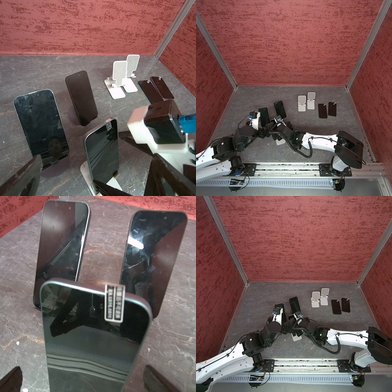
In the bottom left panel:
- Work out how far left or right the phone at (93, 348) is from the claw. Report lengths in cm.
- Right 1.0 cm
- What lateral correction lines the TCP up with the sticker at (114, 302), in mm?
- Right 20 mm
